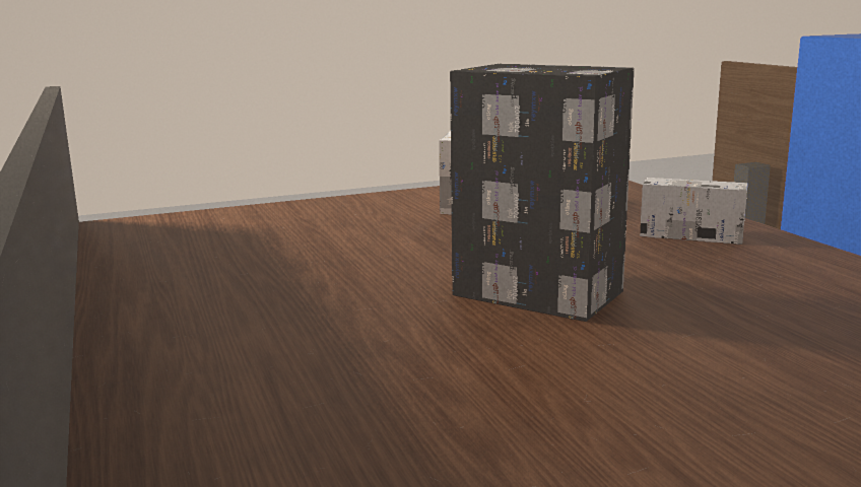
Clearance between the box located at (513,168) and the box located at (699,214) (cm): 22 cm
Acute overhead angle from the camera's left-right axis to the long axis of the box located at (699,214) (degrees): 21 deg
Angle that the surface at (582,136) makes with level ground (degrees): 90 deg
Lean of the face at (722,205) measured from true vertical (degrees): 0 deg
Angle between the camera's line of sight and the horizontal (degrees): 16 deg
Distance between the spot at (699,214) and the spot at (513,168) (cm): 37 cm
